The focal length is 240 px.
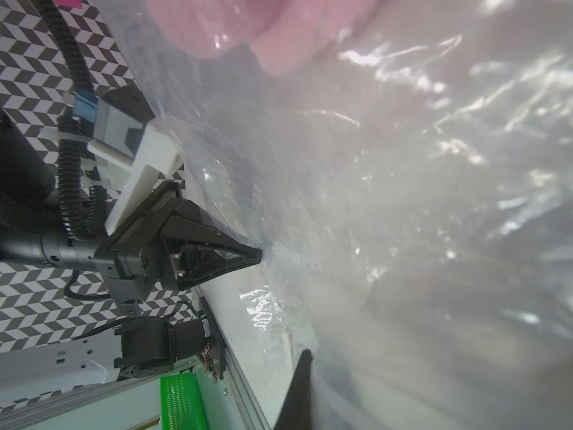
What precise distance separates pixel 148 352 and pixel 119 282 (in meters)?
0.293

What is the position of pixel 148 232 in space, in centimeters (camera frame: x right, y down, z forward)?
(-10.2, 1.2, 18.1)

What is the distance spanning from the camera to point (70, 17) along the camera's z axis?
0.538 meters

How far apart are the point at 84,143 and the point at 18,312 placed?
68.7 cm

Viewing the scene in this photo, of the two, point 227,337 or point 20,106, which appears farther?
point 20,106

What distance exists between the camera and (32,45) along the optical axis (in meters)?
0.503

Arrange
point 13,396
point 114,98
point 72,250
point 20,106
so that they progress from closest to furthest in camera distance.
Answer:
1. point 114,98
2. point 72,250
3. point 13,396
4. point 20,106

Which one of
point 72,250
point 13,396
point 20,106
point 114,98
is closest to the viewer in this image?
point 114,98

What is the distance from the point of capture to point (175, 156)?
15.3cm

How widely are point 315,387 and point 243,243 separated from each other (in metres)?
0.149

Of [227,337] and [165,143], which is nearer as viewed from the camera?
[165,143]

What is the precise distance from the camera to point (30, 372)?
1.090 ft

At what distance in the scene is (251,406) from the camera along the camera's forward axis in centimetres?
34.0

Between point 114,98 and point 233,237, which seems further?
point 233,237

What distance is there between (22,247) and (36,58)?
559 millimetres

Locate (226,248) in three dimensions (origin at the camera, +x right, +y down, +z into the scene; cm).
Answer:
(-5.2, 2.7, 20.9)

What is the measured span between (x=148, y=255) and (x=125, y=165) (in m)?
0.062

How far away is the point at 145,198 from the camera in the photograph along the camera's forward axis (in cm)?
19.2

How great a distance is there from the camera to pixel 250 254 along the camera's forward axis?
212mm

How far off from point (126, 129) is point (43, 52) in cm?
61.3

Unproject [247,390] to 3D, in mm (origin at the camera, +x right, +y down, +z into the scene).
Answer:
(-55, 234, 344)

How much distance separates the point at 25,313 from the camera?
0.575m

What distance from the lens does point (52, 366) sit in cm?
34.3
